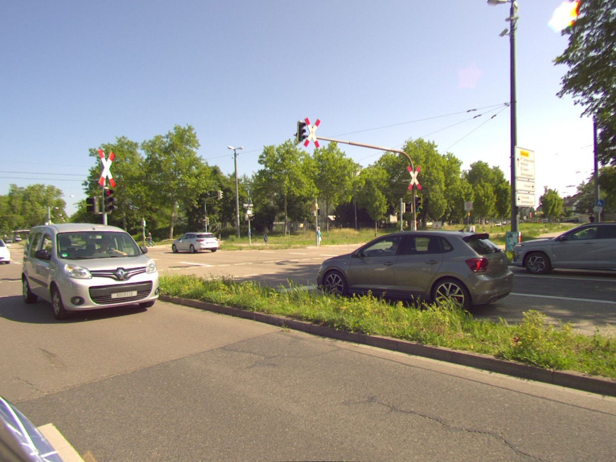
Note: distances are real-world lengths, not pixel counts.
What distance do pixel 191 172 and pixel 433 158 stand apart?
1563 inches

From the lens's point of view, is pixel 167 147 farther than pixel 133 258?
Yes

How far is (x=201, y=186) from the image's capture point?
4937 centimetres

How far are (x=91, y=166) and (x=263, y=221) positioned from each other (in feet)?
81.4

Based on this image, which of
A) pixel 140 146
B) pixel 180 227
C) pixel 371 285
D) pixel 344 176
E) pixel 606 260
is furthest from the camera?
pixel 180 227

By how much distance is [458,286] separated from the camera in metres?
6.55

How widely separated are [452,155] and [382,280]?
70.1 meters

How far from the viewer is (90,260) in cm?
797

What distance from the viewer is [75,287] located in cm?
758

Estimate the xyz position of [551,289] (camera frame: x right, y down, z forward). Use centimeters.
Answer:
(567, 131, 873)

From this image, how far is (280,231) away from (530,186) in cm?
4902

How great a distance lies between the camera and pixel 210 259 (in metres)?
20.1

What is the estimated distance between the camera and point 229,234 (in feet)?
188

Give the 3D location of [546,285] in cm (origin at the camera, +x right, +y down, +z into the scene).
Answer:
(586, 129, 924)

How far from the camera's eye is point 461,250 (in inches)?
251

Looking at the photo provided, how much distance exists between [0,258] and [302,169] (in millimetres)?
35840

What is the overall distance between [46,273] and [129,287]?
58.3 inches

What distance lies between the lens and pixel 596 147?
30.4 metres

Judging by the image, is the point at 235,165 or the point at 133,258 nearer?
the point at 133,258

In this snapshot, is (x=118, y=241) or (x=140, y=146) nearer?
(x=118, y=241)

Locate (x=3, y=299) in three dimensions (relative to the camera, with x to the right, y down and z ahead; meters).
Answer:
(-7.26, 1.59, 9.45)

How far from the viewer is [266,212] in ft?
201

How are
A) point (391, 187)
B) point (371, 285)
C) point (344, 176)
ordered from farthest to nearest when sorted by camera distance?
point (391, 187)
point (344, 176)
point (371, 285)
